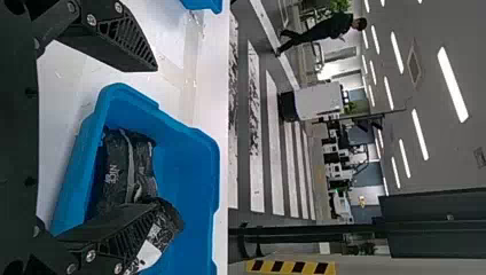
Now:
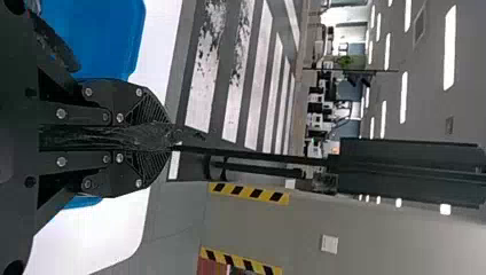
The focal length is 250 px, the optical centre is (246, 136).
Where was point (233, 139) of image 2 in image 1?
[261, 209]
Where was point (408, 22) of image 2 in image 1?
[401, 65]
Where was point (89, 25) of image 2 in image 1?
[175, 174]
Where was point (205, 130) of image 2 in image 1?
[235, 206]
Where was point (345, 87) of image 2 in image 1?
[357, 133]
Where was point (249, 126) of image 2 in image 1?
[274, 192]
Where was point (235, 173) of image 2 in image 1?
[269, 245]
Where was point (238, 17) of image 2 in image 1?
[248, 93]
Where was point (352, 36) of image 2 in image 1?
[349, 83]
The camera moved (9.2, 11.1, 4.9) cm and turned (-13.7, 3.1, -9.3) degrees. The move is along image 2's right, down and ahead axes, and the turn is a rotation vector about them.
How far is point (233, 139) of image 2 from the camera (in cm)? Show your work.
Match in image 1: (261, 209)
Lens distortion: small
With the camera's turn undone = (261, 209) rotated by (13.7, -3.1, 9.3) degrees = (240, 148)
Shift in y = 148 - 139 = 9 px, too small to triangulate
Estimated depth ≈ 298.4 cm
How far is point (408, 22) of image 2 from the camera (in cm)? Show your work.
Match in image 1: (401, 65)
Lens distortion: small
With the camera's turn undone = (401, 65) rotated by (13.7, -3.1, 9.3) degrees = (410, 26)
Shift in y = 26 - 22 = 4 px, too small to triangulate
Estimated depth ≈ 615.2 cm
